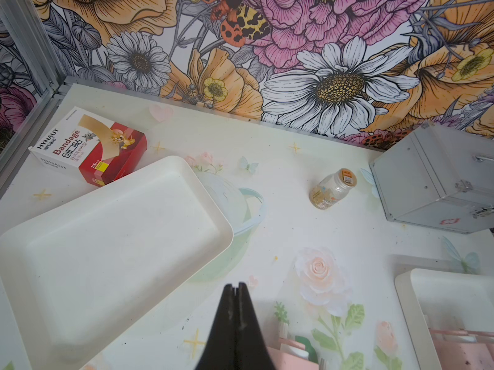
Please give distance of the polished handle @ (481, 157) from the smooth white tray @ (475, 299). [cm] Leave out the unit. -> 29.2
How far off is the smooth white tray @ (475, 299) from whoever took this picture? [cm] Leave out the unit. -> 45.5
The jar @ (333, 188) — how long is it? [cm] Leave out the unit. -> 10.2
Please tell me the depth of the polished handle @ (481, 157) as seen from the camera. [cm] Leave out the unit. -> 42.3
